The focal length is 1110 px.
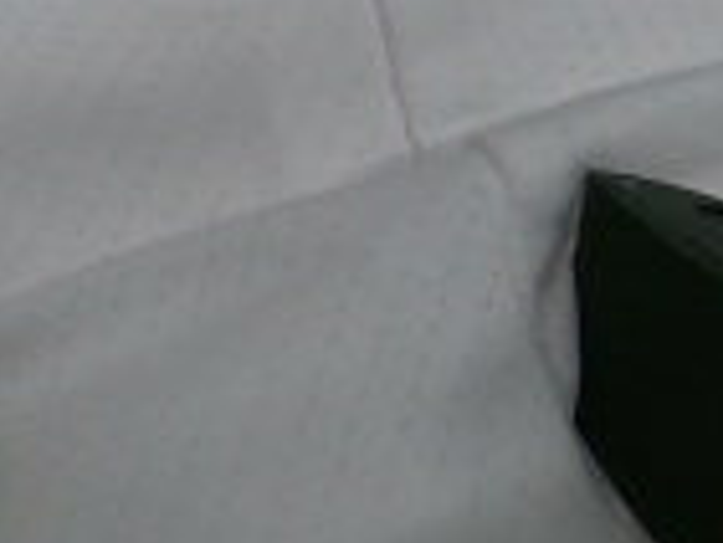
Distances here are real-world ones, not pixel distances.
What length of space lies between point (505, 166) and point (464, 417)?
0.024m

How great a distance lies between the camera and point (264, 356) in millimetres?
109

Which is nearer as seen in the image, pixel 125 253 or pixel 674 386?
pixel 674 386

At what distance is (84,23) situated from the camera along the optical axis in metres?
0.117

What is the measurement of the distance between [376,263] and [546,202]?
0.016 metres

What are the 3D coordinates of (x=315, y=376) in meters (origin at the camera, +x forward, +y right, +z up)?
(0.097, -0.004, -0.009)

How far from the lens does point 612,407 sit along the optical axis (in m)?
0.100

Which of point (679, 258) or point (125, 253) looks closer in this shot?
point (679, 258)

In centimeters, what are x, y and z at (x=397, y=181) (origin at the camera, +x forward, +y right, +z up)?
(12.2, 0.3, 1.0)

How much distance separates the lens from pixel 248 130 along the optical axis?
0.397 feet

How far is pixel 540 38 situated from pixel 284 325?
46 millimetres

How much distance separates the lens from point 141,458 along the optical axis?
0.334ft

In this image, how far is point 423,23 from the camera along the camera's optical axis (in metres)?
0.128

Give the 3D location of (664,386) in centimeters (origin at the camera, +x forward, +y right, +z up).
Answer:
(9.4, 2.2, -0.9)

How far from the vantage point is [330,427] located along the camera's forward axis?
9.6 cm

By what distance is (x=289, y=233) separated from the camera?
12.0 cm

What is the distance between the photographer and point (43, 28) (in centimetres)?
11.6

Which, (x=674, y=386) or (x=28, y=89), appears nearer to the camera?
(x=674, y=386)
